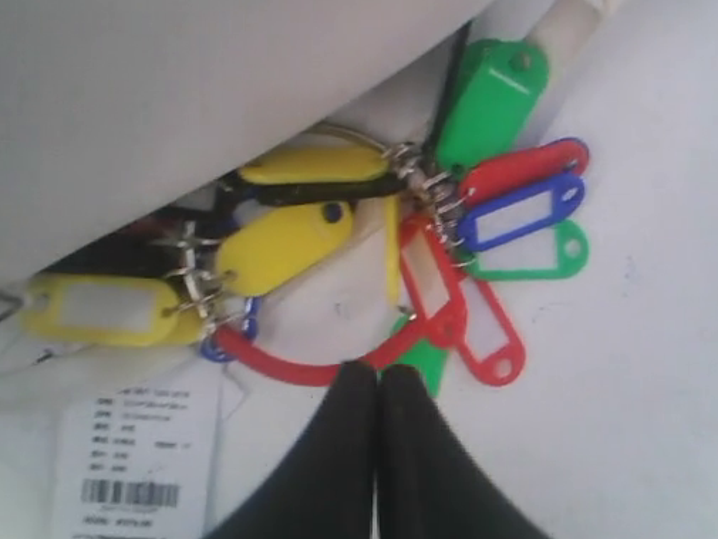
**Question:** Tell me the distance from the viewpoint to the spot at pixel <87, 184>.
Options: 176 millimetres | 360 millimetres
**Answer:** 176 millimetres

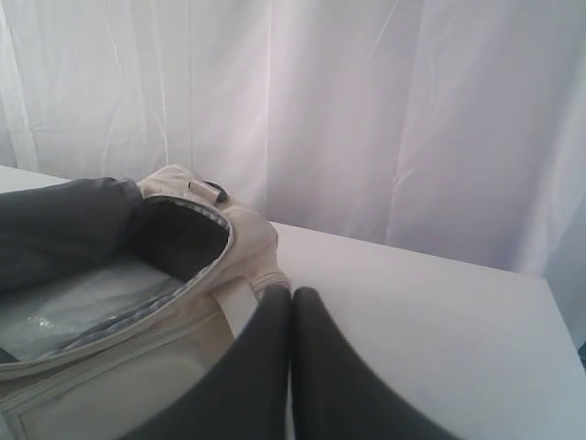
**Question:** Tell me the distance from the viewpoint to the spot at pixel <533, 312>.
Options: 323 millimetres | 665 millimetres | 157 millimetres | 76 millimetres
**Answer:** 665 millimetres

